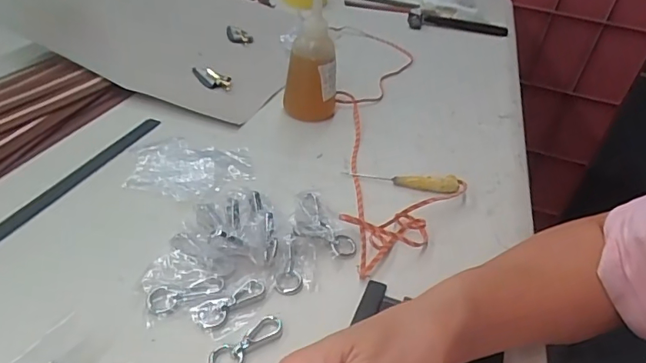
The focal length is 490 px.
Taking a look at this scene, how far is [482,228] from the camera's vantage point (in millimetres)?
486

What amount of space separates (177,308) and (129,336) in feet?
0.119

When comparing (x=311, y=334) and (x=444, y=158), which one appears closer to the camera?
(x=311, y=334)

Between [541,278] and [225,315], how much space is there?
221 millimetres

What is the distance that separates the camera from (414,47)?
2.931 ft

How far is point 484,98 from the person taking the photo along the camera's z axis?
734mm

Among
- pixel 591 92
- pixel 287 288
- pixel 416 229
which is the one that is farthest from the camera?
pixel 591 92

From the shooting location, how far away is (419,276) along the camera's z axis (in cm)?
41.7

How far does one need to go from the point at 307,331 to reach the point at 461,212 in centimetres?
22.1

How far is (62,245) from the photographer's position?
1.301 ft

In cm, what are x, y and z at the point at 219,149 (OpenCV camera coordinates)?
(-11.3, -3.5, 53.3)

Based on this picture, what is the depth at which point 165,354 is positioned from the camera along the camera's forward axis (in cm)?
33.2

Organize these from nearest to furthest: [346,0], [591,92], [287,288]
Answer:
1. [287,288]
2. [346,0]
3. [591,92]

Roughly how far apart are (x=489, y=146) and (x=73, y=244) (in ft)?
1.595

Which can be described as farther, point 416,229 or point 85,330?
point 416,229

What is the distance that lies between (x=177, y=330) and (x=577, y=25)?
1414 millimetres

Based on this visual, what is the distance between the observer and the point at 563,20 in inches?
53.58

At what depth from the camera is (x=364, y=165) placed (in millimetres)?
543

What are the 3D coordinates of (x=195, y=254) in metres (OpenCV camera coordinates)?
(-0.103, 0.059, 0.396)

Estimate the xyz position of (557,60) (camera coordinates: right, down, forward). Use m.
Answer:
(0.680, -0.352, 1.421)

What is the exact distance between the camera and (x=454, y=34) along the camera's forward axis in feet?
3.164

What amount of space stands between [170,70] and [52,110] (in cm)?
27.5

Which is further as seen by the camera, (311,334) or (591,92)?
(591,92)
